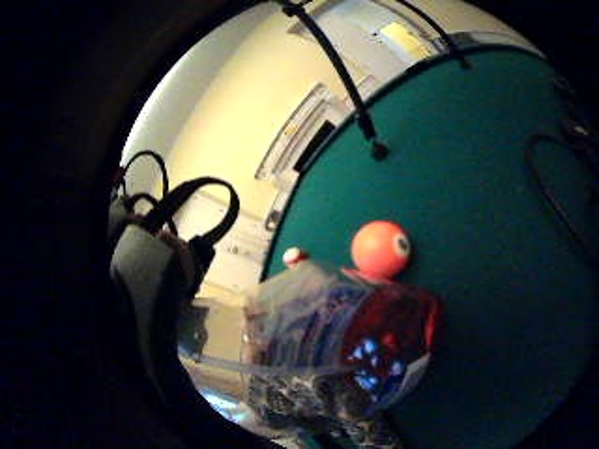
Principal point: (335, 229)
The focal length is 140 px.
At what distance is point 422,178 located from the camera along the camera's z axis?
0.167m

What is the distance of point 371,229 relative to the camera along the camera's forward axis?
0.134 m

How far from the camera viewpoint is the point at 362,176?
310 mm

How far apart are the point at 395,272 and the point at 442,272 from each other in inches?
1.78

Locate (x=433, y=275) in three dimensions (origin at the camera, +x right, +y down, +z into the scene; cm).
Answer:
(9.3, 4.4, 11.3)

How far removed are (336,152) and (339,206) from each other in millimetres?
414

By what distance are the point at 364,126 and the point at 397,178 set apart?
11.3cm

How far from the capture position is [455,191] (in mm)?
121

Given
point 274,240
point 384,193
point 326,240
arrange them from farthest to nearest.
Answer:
point 274,240 → point 326,240 → point 384,193

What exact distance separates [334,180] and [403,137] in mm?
273

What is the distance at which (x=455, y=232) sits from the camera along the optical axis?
4.32 inches

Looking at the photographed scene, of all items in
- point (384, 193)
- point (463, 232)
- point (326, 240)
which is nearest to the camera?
point (463, 232)

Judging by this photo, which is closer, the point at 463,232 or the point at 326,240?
the point at 463,232

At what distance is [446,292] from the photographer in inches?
3.75

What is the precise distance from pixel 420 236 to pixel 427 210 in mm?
33

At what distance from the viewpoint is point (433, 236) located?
0.130 m

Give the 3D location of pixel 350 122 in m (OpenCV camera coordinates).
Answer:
(0.090, -0.619, 0.687)

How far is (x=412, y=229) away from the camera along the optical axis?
0.155 metres

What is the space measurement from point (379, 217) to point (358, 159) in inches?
9.23

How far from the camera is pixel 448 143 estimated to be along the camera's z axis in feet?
0.462

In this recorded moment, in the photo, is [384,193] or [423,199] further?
[384,193]

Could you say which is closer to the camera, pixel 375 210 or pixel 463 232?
pixel 463 232

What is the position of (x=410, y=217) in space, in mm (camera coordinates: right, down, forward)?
(94, -15, 163)
